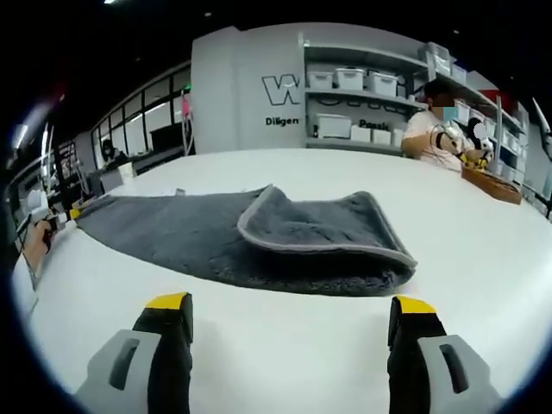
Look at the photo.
Is the distance from the camera to the spot at pixel x=323, y=367 greater than the distance to the towel at pixel x=190, y=228?

No.

i need the depth for the spot at pixel x=247, y=228
Tell me briefly.

Roughly 163 mm from the viewpoint.

Let me check the distance from the towel at pixel x=190, y=228 to the spot at pixel x=280, y=74. Tell me briefly.

Somewhere around 2614 mm.

Pick the farther one: the spot at pixel x=380, y=167 or the spot at pixel x=248, y=130. Tell me briefly.

The spot at pixel x=248, y=130.

